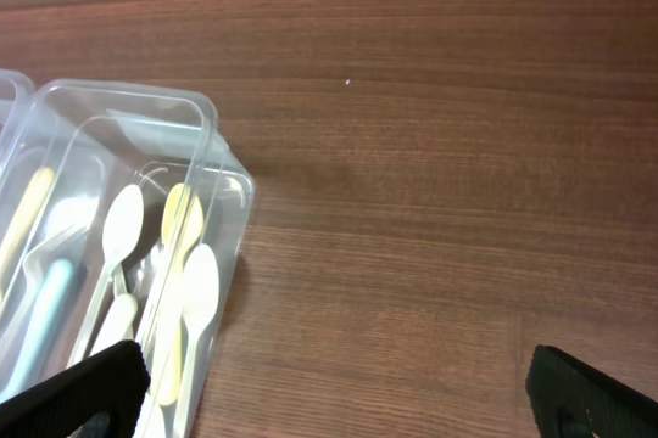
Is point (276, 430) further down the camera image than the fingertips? Yes.
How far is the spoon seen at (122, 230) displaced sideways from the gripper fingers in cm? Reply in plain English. 16.6 cm to the left.
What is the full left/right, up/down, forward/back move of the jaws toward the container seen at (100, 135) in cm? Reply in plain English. That's 17.8 cm to the left, 0.5 cm up and 21.9 cm forward.
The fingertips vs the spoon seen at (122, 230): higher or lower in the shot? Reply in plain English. In the shot, the fingertips appear lower than the spoon seen at (122, 230).
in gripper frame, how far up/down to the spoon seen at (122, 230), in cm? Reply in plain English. The up/down offset of the spoon seen at (122, 230) from the tool axis, in the end effector's frame, is 6.4 cm down.
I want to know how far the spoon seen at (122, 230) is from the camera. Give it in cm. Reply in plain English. 30.3 cm from the camera.
